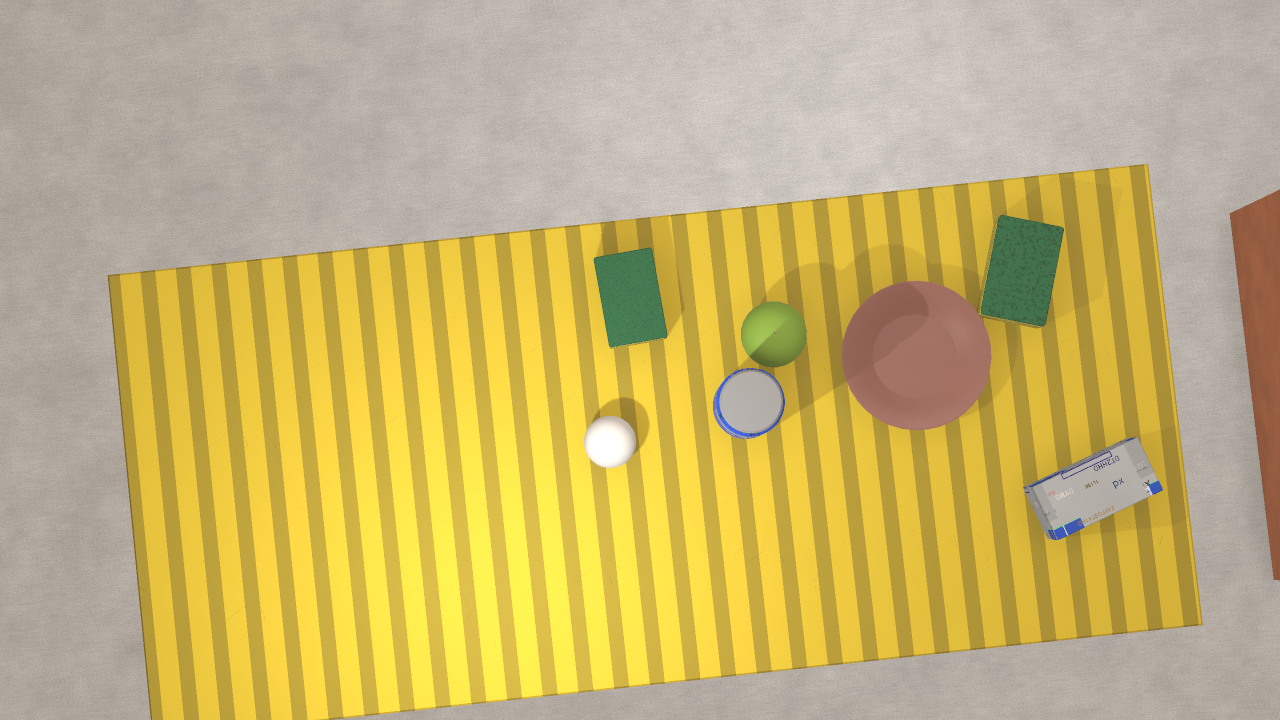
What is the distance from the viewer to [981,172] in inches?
147.02

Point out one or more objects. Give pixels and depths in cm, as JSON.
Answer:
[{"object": "sponge", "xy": [1020, 271], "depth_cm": 280.5}, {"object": "plate", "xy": [916, 355], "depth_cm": 283.6}]

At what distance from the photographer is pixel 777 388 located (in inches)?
106.05

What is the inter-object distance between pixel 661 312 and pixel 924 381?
0.982 feet

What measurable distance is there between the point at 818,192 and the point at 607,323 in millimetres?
995

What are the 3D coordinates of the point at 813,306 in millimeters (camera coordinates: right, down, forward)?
(190, -59, 2843)

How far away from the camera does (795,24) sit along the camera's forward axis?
374.5 centimetres

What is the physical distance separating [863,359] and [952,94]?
100.9 cm

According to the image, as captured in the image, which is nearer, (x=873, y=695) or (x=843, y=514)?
(x=843, y=514)

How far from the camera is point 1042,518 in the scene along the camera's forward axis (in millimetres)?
2797

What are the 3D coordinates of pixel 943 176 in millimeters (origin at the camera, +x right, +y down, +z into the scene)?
(438, -265, 3734)

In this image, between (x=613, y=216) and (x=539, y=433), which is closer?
(x=539, y=433)

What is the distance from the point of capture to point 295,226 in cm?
372.7

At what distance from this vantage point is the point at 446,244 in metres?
2.845

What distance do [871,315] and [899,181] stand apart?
0.937 m

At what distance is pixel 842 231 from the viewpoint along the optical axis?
9.341ft

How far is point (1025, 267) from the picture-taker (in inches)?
110.44
